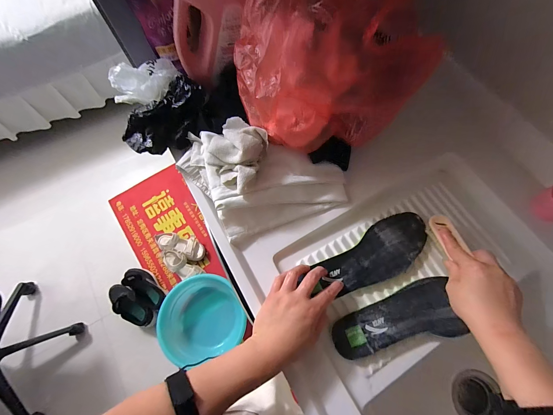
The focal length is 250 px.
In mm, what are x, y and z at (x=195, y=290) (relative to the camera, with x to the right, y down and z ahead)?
(-382, 392, 1191)

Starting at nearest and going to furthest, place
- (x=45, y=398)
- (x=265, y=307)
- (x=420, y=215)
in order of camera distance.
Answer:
1. (x=265, y=307)
2. (x=420, y=215)
3. (x=45, y=398)

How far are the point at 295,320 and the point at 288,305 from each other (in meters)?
0.02

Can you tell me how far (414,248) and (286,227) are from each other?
0.737 feet

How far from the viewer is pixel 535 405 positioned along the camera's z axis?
0.25 metres

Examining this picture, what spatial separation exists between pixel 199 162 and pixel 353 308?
35.9 centimetres

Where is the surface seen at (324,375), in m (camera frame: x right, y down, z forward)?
(0.069, 0.241, 0.363)

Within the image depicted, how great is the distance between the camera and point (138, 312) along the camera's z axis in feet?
3.86

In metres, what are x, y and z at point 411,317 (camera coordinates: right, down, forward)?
(0.213, 0.173, 0.399)

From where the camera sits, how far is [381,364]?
0.38 metres

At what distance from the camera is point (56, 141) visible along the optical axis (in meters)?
1.62

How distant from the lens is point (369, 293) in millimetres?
414

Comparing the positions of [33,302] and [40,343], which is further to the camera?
[33,302]

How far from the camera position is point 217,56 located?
1.497 ft

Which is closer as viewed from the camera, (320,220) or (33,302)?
(320,220)

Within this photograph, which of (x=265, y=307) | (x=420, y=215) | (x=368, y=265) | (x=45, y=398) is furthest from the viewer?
(x=45, y=398)

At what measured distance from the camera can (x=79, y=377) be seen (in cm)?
113.7

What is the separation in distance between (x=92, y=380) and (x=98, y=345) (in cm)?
15.3

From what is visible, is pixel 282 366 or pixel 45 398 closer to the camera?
pixel 282 366

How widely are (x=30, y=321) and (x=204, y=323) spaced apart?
2.709ft

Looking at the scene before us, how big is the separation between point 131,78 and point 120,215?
1167mm

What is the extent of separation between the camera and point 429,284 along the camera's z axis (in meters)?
0.42

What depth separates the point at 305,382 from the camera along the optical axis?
1.168ft
